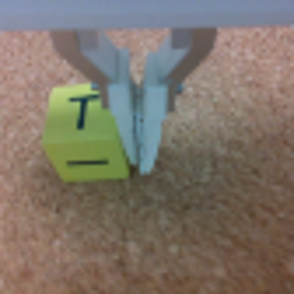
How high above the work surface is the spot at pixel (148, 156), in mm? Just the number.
17

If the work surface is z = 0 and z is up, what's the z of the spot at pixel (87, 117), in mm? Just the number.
37

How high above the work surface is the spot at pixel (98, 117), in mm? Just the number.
37

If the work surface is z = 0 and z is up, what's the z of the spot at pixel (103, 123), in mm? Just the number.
34

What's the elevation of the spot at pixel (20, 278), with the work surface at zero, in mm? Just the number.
0

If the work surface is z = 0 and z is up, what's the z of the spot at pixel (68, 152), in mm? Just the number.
16

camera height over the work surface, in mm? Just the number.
158

